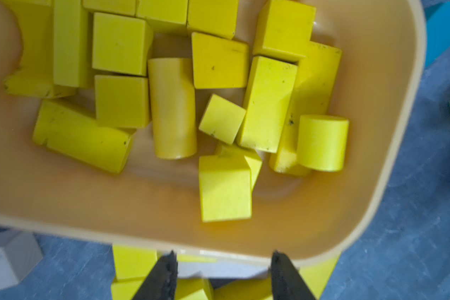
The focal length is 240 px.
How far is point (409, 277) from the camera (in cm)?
23.0
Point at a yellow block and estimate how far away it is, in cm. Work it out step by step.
Position in the image: (68, 131)
Opposite edges: (73, 158), (91, 113)
Size in pixels = sqrt((91 - 73)^2 + (158 - 113)^2) = 48 px
Physical size ≈ 3.2 cm
Depth = focal length * physical size / size in pixels = 240 * 3.2 / 48 = 16.0 cm
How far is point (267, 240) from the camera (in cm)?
14.9
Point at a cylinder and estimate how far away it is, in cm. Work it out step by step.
Position in the image: (171, 85)
Opposite edges: (151, 110), (194, 106)
Size in pixels = sqrt((194 - 151)^2 + (110 - 106)^2) = 43 px
Physical size ≈ 2.8 cm
Depth = focal length * physical size / size in pixels = 240 * 2.8 / 43 = 15.6 cm
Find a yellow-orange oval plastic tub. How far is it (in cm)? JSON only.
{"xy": [16, 185], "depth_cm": 13.7}
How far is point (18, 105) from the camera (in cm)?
16.2
